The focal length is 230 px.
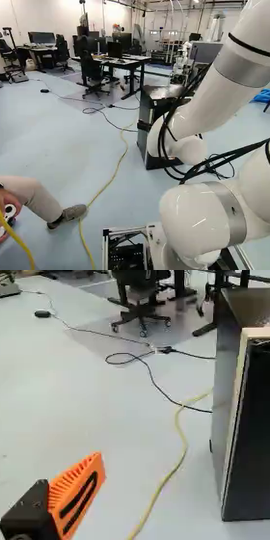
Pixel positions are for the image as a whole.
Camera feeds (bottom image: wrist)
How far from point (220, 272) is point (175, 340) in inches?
32.62

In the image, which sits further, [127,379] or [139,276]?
[139,276]

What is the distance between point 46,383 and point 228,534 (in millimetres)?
1700

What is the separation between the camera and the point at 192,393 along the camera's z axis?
5.376 feet

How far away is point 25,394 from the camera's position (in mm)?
1927

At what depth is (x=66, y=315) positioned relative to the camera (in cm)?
331.4

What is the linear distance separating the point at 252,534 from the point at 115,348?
78.35 inches

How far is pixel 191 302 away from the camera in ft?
11.261

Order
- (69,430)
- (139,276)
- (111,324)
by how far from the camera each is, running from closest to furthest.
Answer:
(69,430) → (139,276) → (111,324)

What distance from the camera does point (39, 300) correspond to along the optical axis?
4083 mm

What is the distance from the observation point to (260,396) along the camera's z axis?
486 mm

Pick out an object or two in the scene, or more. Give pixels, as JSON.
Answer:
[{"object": "yellow cable", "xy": [170, 473]}]

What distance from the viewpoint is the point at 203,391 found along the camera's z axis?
1.629 meters

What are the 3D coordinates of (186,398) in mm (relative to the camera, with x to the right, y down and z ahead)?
(359, -42, 1594)

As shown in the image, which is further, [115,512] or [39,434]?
[39,434]

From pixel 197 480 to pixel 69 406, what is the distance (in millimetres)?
1031

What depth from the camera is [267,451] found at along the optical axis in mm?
598

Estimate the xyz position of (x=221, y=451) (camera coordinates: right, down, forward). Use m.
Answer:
(0.336, 0.188, 0.859)
